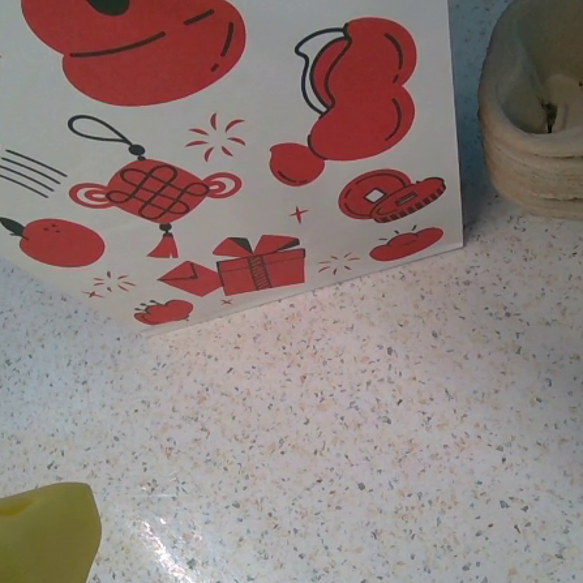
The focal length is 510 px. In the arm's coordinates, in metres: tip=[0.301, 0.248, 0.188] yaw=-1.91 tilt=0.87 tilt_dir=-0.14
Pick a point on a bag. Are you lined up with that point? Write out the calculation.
Bag: pixel (209, 144)
Spot straight below the gripper: (427, 519)
Gap right in the image ≈ -0.060 m
Gap up in the image ≈ 0.127 m
Image right, in the arm's axes = (cos(yaw), sin(yaw)) = (cos(-1.91), sin(-1.91)) = (-0.333, -0.943)
Image up, in the arm's axes = (-sin(yaw), cos(yaw)) = (0.943, -0.333)
Move = gap right × image right + gap up × image up = -0.060 × (-0.333, -0.943) + 0.127 × (0.943, -0.333) = (0.140, 0.014) m
New position = tip + move = (0.301, 0.248) + (0.140, 0.014) = (0.441, 0.262) m
Length of the move = √(0.140² + 0.014²) = 0.141 m
Lined up (within 0.02 m)? 0.141 ≥ 0.02, so no
